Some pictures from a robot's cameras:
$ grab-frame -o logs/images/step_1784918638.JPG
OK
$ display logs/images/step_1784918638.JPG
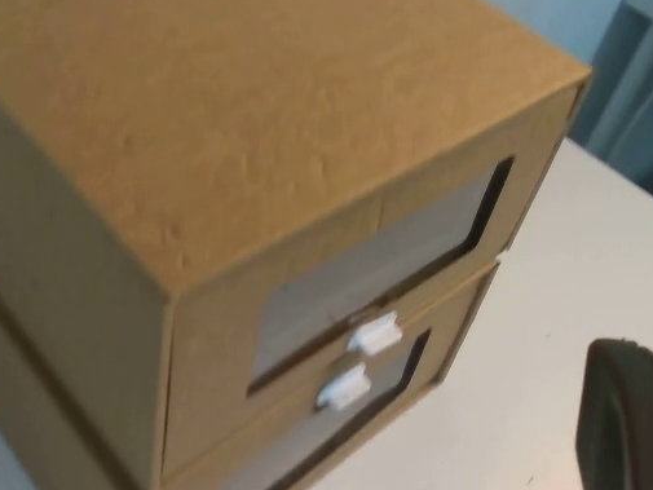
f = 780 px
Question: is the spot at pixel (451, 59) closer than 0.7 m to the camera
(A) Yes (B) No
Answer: (A)

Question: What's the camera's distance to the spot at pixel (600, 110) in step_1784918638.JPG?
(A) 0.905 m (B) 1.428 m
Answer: (B)

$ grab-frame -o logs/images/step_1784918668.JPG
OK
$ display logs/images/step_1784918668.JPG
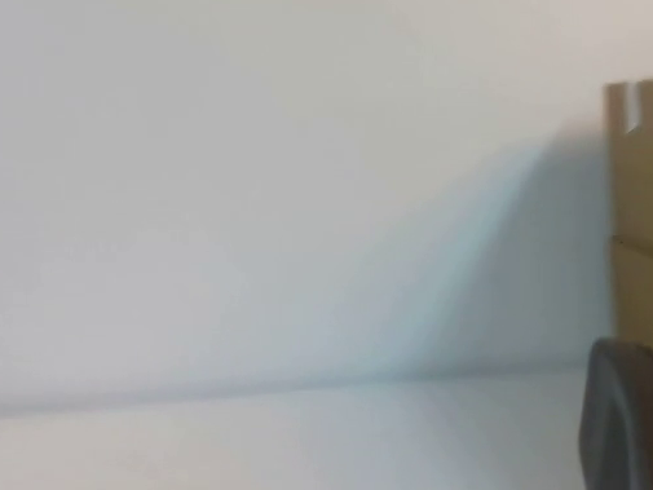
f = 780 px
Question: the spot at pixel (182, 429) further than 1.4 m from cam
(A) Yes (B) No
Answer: (B)

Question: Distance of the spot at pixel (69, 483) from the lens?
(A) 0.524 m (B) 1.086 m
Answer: (A)

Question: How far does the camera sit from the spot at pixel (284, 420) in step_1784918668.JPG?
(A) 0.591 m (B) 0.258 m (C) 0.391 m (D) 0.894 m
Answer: (A)

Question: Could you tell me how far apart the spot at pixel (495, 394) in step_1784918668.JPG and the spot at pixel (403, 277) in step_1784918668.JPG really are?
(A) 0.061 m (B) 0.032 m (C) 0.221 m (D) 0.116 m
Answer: (D)

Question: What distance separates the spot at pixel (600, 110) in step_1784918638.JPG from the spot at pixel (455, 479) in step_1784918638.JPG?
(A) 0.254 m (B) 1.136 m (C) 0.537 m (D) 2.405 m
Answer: (B)

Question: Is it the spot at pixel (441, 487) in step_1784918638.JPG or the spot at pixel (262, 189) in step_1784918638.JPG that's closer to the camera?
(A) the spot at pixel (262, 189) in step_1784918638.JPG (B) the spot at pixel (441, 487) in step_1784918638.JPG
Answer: (A)

